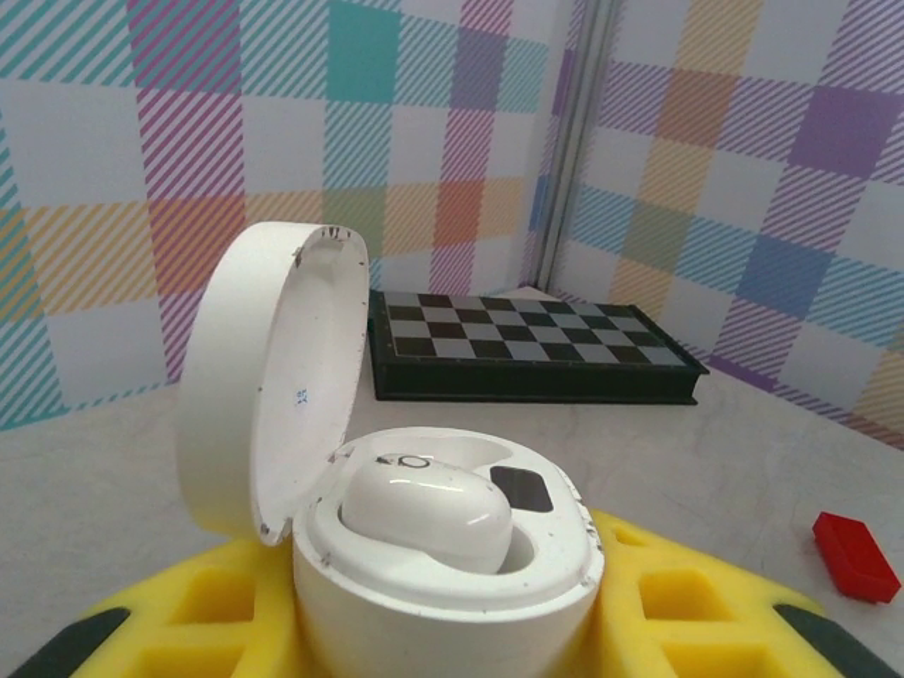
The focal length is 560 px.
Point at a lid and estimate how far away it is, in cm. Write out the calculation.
Location: (274, 276)
Opposite edges: (238, 535), (300, 225)
Apparent size = sqrt((300 - 238)^2 + (535 - 225)^2) = 316 px
True size ≈ 3.7 cm
Depth = focal length * true size / apparent size = 560 * 3.7 / 316 = 6.6 cm
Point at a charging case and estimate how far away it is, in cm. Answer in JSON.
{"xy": [478, 617], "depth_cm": 5.4}
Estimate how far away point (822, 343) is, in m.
0.684
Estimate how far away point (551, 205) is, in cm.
88.0
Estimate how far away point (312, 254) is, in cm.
8.2
